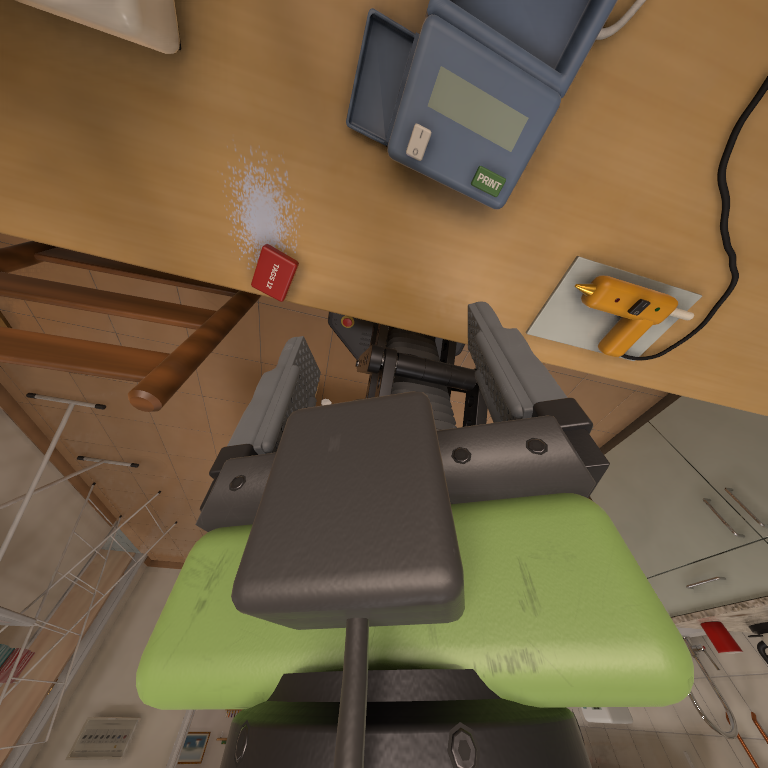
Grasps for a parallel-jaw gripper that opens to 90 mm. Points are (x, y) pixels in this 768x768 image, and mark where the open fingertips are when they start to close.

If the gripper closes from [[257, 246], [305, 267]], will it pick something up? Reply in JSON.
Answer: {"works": true}

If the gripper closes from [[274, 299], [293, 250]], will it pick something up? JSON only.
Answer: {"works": true}

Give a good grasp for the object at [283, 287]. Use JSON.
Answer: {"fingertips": [[251, 258], [300, 286]]}

